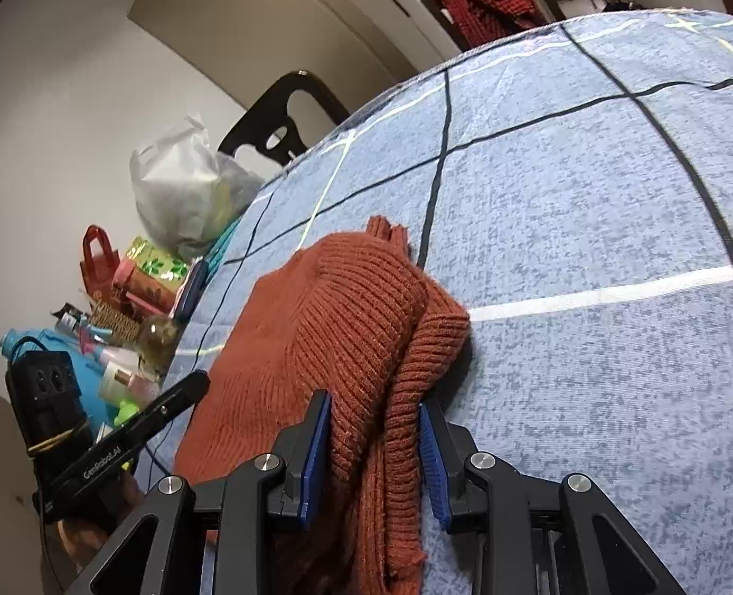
depth reading for the spot at (499, 272): 144 millimeters
sweater position in the image: (331, 308)
real distance the spot at (330, 339) to the spot at (184, 141): 864 millimeters
plastic bag position in the image: (182, 186)
